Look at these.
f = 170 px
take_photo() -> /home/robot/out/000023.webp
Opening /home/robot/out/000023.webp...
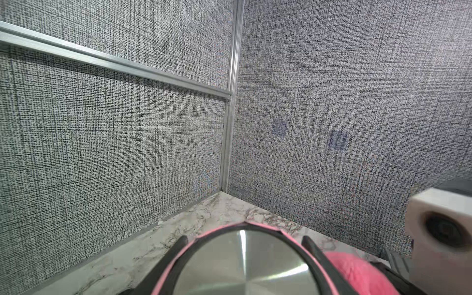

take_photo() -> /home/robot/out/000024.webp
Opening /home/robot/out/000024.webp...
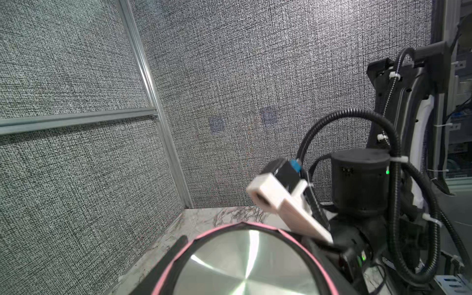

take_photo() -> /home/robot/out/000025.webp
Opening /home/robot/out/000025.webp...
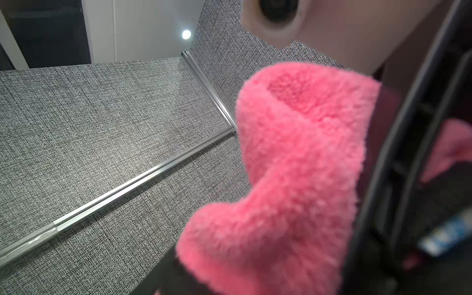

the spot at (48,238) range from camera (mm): 390
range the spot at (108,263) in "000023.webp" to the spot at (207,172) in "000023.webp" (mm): 470
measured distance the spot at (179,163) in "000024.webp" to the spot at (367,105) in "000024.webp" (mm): 815
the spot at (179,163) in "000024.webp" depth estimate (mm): 825
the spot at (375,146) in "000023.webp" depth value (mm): 576
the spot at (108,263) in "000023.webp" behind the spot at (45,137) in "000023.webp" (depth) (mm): 65
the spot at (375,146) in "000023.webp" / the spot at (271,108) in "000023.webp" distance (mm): 406
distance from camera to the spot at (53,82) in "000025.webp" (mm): 543
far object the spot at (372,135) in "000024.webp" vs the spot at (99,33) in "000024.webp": spot at (99,33) in "000024.webp"
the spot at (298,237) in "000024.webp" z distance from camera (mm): 173
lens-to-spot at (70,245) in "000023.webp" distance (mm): 413
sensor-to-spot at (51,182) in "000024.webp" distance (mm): 427
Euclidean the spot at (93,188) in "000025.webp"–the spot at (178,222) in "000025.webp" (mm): 280
